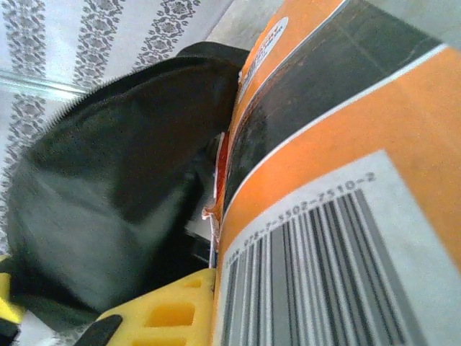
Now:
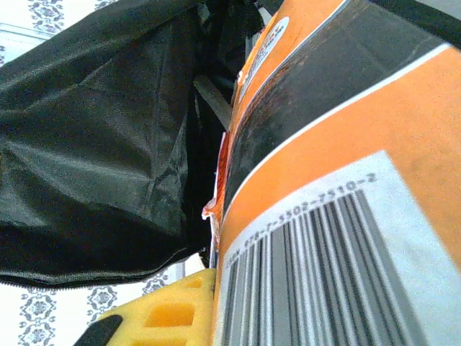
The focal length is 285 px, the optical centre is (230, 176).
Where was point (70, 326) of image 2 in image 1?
out of view
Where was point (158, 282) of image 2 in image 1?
hidden
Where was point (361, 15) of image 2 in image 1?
moved
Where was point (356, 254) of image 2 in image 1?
on the gripper
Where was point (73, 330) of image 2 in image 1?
out of view
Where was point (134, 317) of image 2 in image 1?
on the gripper
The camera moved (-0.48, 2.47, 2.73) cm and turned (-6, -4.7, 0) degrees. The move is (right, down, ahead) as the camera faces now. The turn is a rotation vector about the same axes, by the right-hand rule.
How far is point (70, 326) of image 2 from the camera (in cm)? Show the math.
Match in image 1: out of view, so can't triangulate
Depth by eye ≈ 64.0 cm
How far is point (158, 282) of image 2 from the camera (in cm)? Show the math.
Match in image 1: hidden, so can't triangulate
Depth by eye ≈ 77.4 cm
